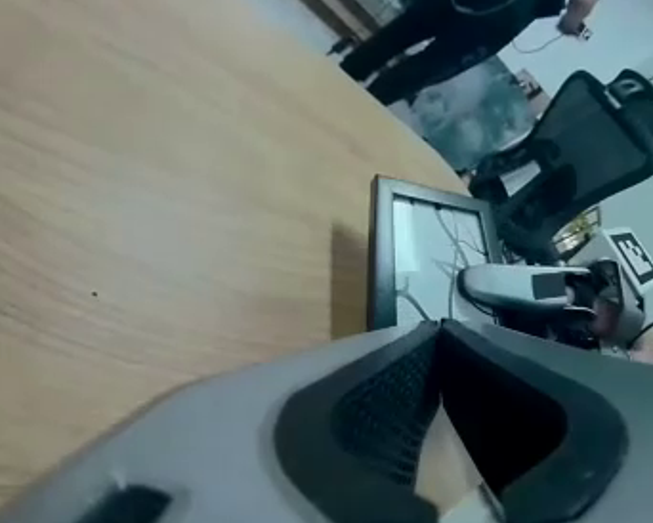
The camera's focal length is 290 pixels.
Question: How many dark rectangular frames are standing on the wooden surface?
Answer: There is one dark rectangular frame standing on the wooden surface.

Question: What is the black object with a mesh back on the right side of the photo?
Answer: It is an office chair.

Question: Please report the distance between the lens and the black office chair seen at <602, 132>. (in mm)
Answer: 555

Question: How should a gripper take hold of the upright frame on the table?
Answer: It should grip the frame gently by its border and keep it upright while lifting, so that it does not tip over.

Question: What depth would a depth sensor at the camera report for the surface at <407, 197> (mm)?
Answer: 184

